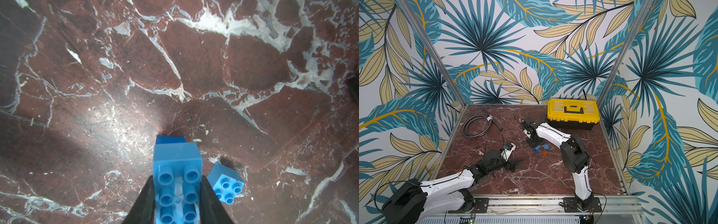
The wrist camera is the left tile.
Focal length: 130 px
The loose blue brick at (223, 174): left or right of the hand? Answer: That's right.
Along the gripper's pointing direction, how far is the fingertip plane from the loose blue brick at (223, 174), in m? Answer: Approximately 0.033 m.
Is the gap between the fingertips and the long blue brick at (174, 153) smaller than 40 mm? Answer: yes
